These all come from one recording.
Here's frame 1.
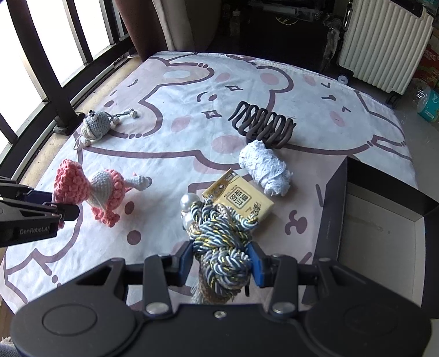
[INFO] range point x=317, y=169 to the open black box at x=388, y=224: 15.0 centimetres.
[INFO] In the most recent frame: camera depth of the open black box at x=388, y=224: 25.3 centimetres.
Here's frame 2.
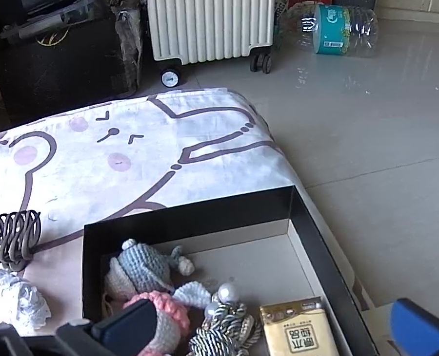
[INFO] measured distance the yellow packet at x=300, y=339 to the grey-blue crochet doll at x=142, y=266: 14.2 centimetres.
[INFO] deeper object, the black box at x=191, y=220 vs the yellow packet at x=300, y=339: The black box.
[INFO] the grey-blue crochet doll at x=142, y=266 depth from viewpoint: 29.3 centimetres.
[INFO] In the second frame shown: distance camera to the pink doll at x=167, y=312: 26.4 centimetres.
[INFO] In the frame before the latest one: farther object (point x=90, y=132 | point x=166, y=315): Point x=90, y=132.
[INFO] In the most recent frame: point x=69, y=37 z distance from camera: 81.0 centimetres.
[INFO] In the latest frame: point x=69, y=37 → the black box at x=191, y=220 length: 71.2 centimetres.
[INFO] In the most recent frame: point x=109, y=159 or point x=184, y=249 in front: Point x=184, y=249.
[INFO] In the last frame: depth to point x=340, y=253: 39.0 centimetres.
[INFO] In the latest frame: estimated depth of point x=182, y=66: 109.3 centimetres.
